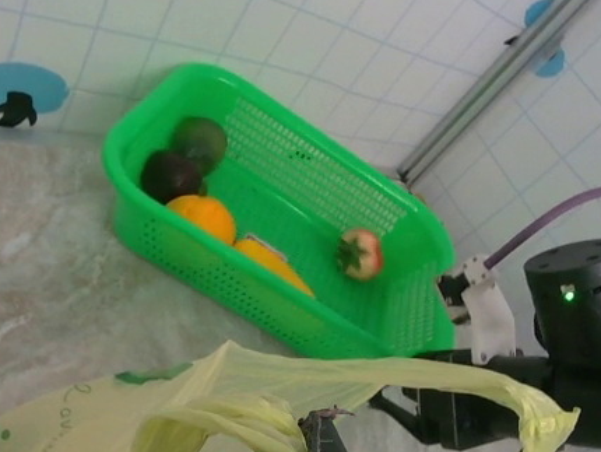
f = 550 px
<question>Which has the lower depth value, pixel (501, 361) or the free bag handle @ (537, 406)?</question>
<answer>The free bag handle @ (537, 406), I think.</answer>
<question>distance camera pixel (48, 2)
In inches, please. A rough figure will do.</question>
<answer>About 19 inches.</answer>
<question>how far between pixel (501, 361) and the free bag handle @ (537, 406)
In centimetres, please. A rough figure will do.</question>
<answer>About 15 centimetres.</answer>
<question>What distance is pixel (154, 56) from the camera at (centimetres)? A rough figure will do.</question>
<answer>58 centimetres.</answer>
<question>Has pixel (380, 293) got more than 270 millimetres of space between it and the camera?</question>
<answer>Yep</answer>
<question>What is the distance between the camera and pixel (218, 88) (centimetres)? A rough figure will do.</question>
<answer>It's roughly 62 centimetres from the lens.</answer>
